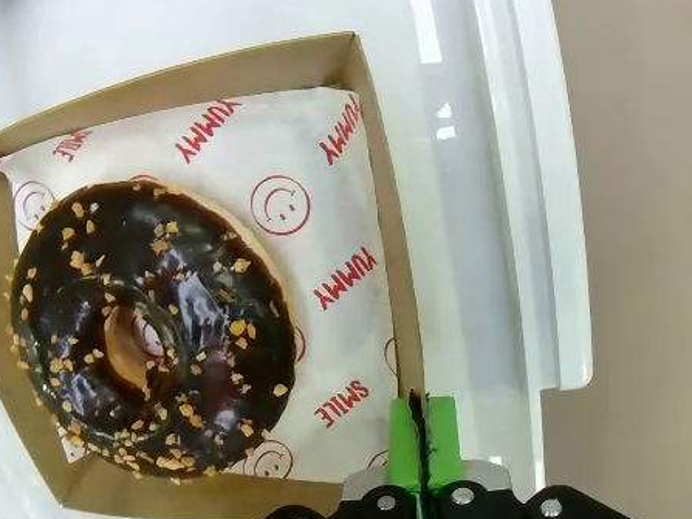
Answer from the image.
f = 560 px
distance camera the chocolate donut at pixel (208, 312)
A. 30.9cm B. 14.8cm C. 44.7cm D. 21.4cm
B
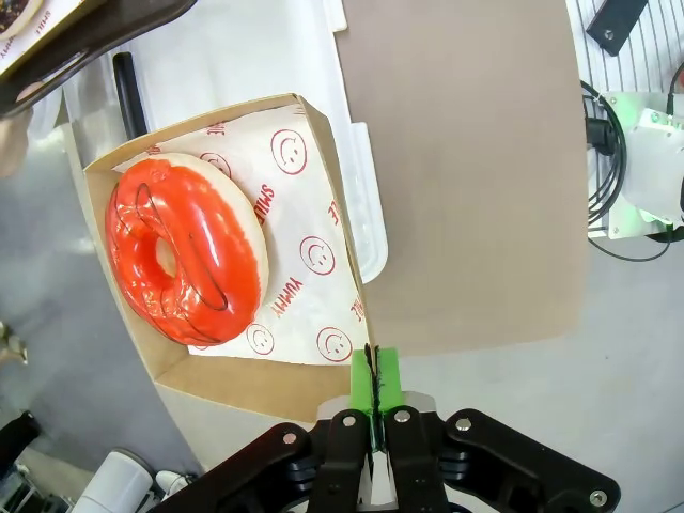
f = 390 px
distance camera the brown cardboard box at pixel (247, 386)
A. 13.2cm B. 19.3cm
B
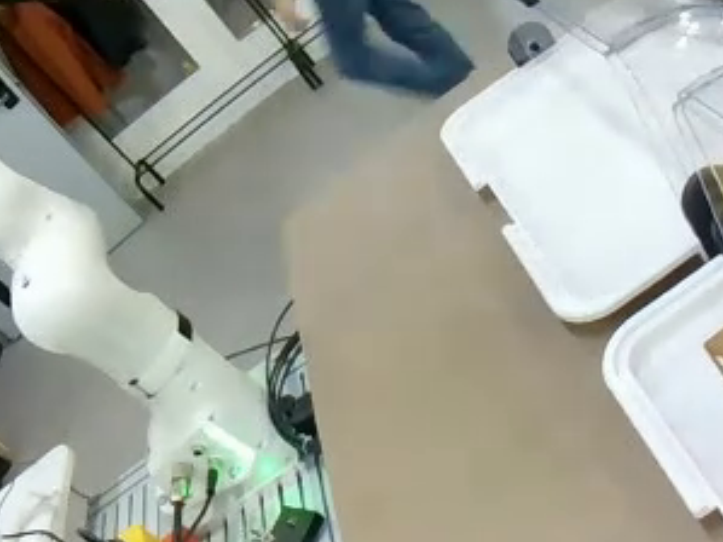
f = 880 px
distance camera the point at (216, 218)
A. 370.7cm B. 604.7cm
A
